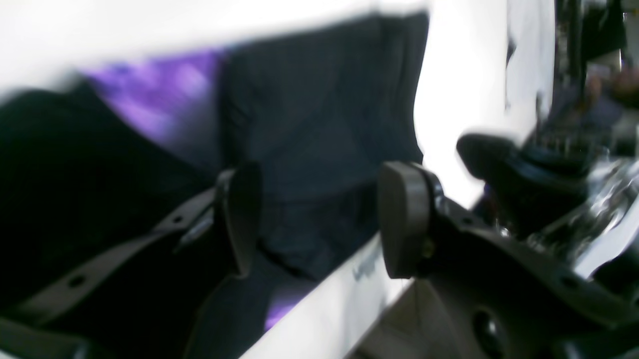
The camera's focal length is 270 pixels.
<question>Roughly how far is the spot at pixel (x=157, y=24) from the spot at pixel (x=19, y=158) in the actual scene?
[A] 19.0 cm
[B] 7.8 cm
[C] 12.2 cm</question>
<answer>[B]</answer>
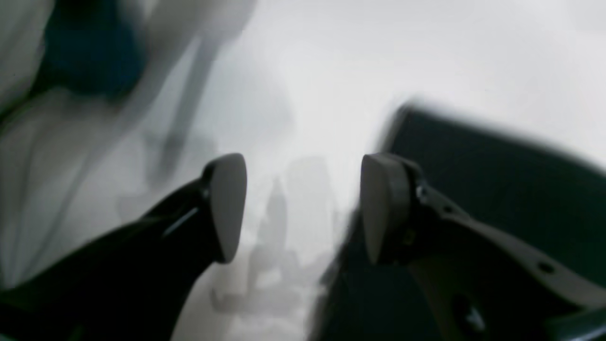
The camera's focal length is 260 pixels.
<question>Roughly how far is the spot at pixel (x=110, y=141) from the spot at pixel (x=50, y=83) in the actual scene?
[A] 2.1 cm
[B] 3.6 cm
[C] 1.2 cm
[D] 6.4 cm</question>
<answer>[D]</answer>
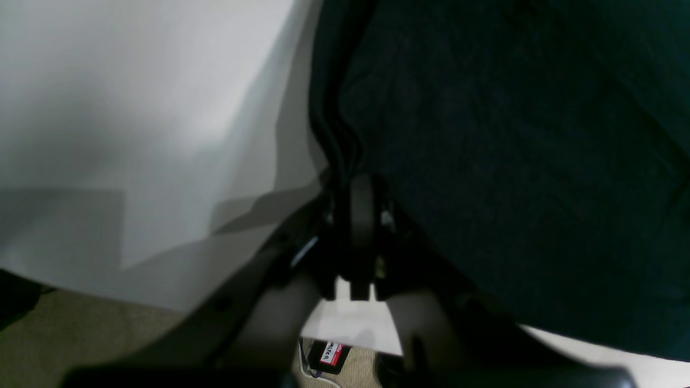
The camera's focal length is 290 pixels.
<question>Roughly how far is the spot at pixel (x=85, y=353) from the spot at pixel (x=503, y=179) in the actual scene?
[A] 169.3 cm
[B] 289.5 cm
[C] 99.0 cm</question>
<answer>[C]</answer>
